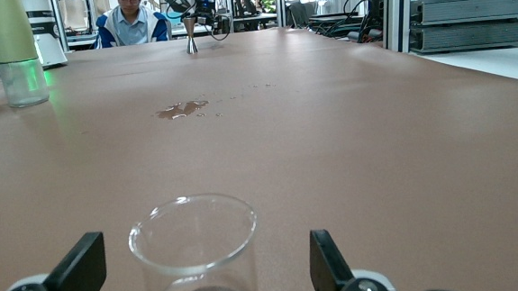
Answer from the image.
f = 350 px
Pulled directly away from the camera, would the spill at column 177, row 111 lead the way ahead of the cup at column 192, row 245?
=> yes
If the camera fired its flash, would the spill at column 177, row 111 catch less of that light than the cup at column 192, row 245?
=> yes
